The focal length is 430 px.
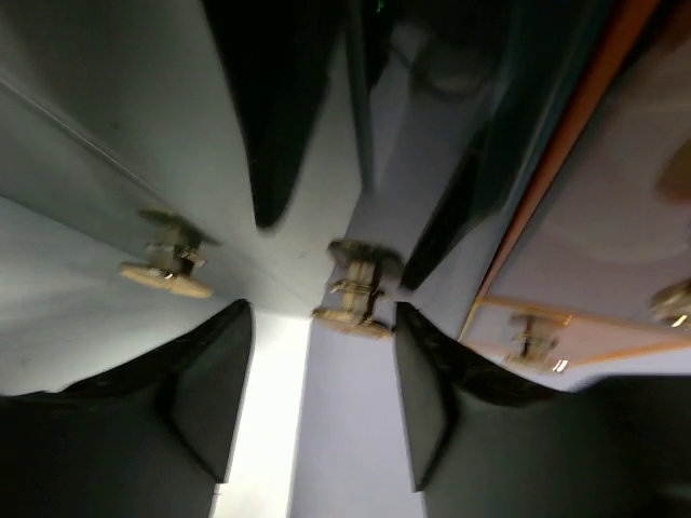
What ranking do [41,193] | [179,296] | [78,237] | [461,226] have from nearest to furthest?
[461,226], [41,193], [78,237], [179,296]

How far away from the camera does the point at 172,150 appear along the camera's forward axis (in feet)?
0.303

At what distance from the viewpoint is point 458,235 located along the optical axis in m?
0.101

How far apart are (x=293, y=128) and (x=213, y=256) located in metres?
0.107

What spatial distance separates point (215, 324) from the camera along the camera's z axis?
117 mm

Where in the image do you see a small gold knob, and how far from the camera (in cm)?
(351, 289), 14.7 cm

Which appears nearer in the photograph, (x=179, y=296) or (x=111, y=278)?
(x=111, y=278)

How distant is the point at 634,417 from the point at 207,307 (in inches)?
10.76

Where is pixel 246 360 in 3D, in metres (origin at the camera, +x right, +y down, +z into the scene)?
(-0.030, 0.032, 0.140)

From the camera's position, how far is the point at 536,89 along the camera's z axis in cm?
5.7

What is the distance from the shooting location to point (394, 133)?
72 mm

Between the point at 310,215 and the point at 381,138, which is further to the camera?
the point at 310,215

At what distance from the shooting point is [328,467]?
0.574 metres

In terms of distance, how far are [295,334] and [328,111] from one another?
15.89 inches

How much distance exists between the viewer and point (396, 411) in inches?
21.56

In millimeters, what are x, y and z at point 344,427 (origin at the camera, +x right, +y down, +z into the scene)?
(10, 220, 566)

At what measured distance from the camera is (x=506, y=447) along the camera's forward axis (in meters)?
0.051

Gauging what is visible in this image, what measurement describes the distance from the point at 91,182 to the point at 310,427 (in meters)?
0.522
